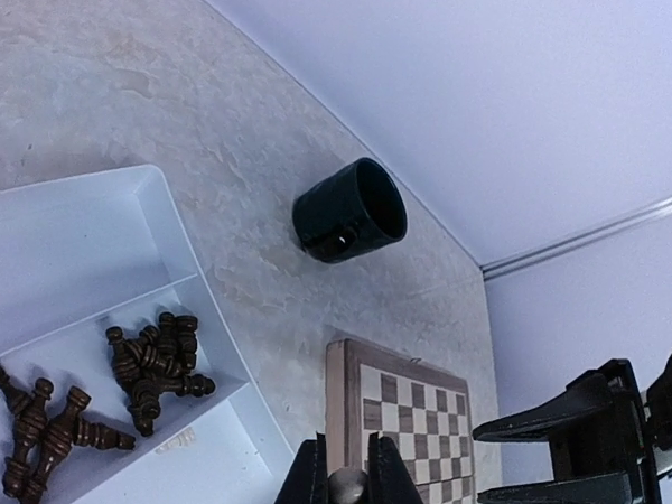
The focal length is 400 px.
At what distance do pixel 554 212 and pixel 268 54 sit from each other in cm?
63.5

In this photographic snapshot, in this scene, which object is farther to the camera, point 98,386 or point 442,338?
point 442,338

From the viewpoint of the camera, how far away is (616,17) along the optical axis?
0.384 metres

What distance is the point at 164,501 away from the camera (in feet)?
0.650

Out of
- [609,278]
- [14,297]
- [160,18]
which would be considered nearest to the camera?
[14,297]

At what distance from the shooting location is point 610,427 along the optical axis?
0.542 feet

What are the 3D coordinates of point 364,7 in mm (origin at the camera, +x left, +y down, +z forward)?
(-35, -312, 438)

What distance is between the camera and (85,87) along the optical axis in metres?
0.250

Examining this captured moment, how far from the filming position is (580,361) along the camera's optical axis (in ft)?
2.262

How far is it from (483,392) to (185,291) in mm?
585

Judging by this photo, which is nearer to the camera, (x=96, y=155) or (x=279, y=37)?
(x=96, y=155)

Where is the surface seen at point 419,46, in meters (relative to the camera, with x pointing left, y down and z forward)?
(-0.112, -0.279, 0.480)

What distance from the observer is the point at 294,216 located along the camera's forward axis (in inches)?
15.75

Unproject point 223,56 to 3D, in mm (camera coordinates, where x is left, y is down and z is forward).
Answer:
(127, -220, 396)

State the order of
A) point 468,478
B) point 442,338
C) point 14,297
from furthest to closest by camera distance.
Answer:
point 442,338 > point 468,478 > point 14,297

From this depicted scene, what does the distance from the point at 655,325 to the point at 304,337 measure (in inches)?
28.43

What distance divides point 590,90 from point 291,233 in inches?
20.16

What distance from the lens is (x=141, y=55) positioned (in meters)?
0.305

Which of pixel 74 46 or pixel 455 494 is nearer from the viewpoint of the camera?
pixel 74 46

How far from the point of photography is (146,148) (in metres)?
0.284

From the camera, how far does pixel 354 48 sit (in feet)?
1.612

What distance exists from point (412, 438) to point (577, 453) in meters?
0.230

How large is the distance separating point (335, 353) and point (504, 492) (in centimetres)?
21.9
